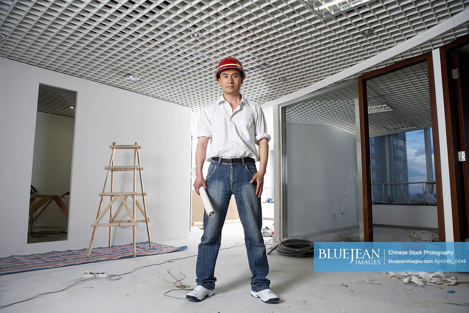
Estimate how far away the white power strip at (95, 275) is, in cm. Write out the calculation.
Endpoints: (83, 275), (108, 275)
Physical size ≈ 22.4 cm
Apparent size = 108 − 83 = 25 px
Focal length ≈ 300 px
Depth = focal length × physical size / apparent size = 300 × 22.4 / 25 = 268.8 cm
